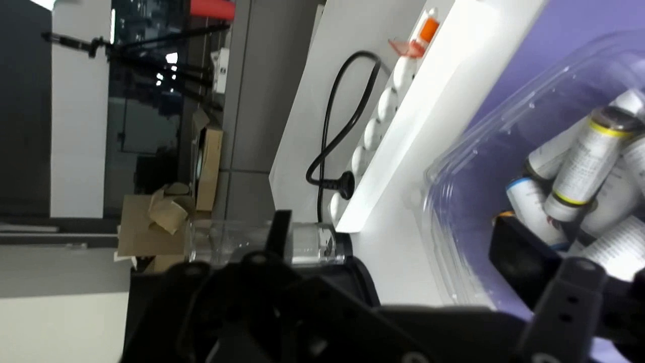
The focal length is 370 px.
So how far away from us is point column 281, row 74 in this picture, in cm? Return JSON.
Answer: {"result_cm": 139.2}
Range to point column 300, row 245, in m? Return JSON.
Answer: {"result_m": 0.546}
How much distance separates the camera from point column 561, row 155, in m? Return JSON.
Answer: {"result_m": 0.255}
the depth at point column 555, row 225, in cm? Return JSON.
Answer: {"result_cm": 25.7}
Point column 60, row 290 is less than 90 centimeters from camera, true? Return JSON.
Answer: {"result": false}
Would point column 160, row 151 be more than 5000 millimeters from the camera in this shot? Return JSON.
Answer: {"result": false}
